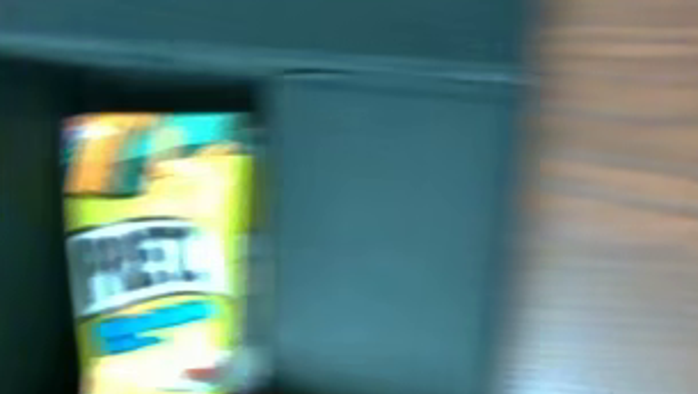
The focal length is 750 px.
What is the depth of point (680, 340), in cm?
30.3
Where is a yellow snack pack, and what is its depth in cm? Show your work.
Location: (156, 168)
Edges: (72, 287), (246, 287)
Size in pixels = 246 - 72 = 174 px
Physical size ≈ 7.6 cm
Distance from the camera = focal length × physical size / size in pixels = 750 × 7.6 / 174 = 32.8 cm
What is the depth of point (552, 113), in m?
0.306
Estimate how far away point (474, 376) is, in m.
0.320
